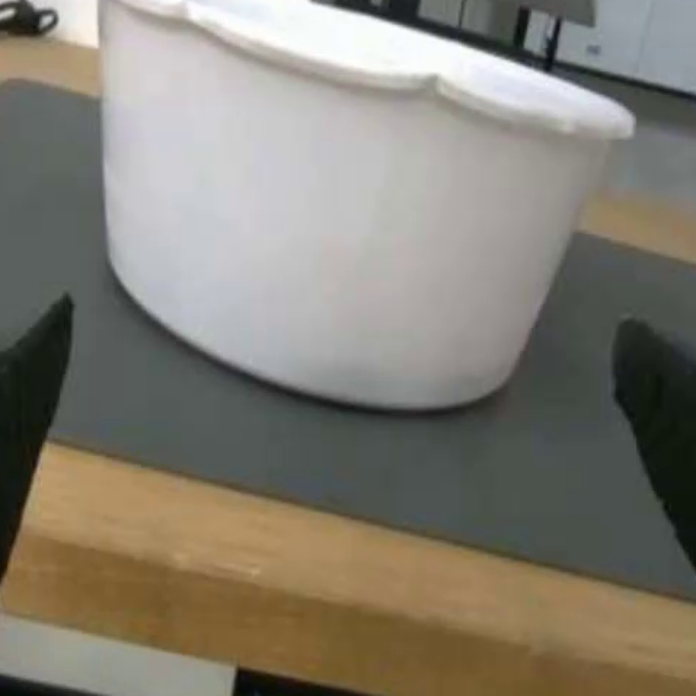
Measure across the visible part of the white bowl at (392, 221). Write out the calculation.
Physical size ≈ 17.5 cm
Edges: (103, 135), (555, 270)
Size in pixels = √((555 - 103)² + (270 - 135)²) = 472 px
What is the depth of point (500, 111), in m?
0.208
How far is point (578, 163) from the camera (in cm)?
24.6
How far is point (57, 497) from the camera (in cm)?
20.9
